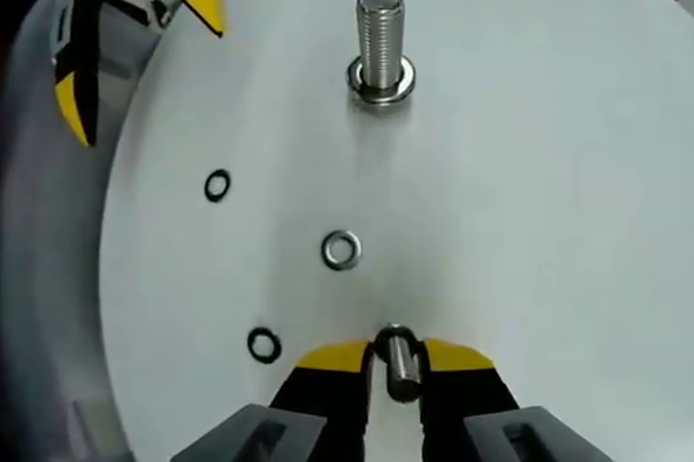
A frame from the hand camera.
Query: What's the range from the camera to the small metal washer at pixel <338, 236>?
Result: 0.138 metres.
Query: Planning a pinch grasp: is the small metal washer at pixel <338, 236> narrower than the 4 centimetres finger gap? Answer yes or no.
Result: Yes.
